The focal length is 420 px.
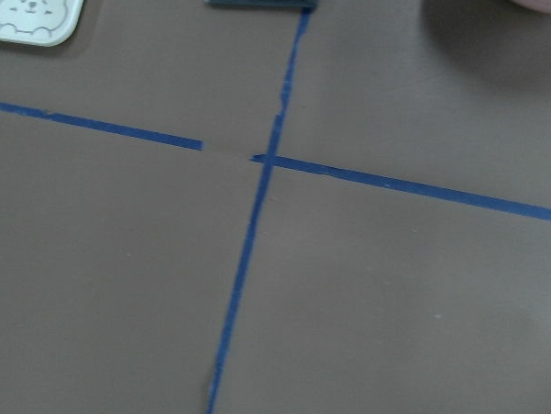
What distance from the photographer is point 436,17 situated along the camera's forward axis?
40.1 cm

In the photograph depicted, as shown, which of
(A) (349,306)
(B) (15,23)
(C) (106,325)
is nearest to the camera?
(A) (349,306)

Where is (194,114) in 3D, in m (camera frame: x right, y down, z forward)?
(-0.084, -0.096, 0.441)

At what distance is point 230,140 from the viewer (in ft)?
1.402

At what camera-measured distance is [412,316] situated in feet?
1.201

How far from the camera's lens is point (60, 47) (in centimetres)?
49.1

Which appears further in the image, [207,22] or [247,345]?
[207,22]

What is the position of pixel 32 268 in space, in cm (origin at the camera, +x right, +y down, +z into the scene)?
(-26.1, 6.6, 45.5)

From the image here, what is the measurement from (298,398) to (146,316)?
6.54 inches

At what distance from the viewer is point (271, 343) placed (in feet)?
1.273

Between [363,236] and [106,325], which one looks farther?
[106,325]

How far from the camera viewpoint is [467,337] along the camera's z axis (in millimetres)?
354

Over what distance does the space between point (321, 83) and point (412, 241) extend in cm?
17.4

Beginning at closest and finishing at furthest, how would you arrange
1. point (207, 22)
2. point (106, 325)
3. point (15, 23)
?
point (106, 325) < point (207, 22) < point (15, 23)

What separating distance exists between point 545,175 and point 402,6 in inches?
8.04

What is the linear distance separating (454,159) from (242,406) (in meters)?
0.293

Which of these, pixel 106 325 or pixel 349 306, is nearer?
pixel 349 306

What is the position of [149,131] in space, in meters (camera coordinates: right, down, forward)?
(-0.133, -0.080, 0.449)

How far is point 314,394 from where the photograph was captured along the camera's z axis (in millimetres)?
373

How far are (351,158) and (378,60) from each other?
0.099 meters

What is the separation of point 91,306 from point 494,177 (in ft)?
1.328

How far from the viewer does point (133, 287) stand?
426mm

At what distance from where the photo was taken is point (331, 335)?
1.240ft
